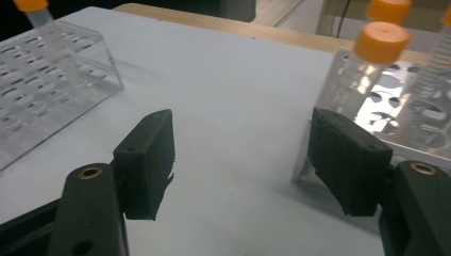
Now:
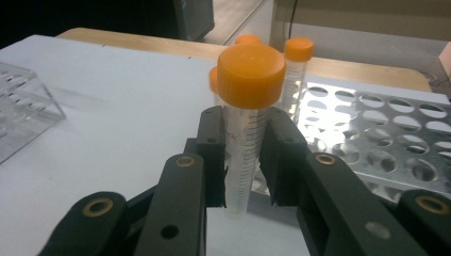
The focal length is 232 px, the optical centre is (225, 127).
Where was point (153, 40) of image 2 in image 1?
[209, 18]
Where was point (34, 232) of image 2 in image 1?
hidden
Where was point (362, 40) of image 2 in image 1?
[418, 42]
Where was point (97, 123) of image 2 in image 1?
[156, 98]
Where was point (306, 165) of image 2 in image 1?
on the gripper
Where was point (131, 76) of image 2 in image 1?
[190, 52]
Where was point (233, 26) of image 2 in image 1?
[274, 18]
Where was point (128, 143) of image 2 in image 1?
[191, 123]
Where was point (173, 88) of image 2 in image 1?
[238, 68]
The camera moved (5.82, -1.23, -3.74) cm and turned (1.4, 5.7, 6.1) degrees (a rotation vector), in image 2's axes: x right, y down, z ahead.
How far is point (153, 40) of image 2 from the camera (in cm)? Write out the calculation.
Same point in image 1: (209, 18)
Lens distortion: small
Without the rotation = (209, 18) rotated by (-1.4, -5.7, -6.1) degrees = (175, 27)
Parallax in x = 175 - 153 = 22 px
Pixels from centre = 175 - 225 = -50 px
Depth = (focal length * move right - pixels from centre * move ahead) / parallax = (232 * 5.82 - (-50) * (-3.74)) / 22 = (1350.24 - 187) / 22 = 1163.24 / 22 = 52.9 cm
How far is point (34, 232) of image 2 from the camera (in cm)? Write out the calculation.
Same point in image 1: hidden, so can't triangulate
Depth by eye ~ 20.8 cm
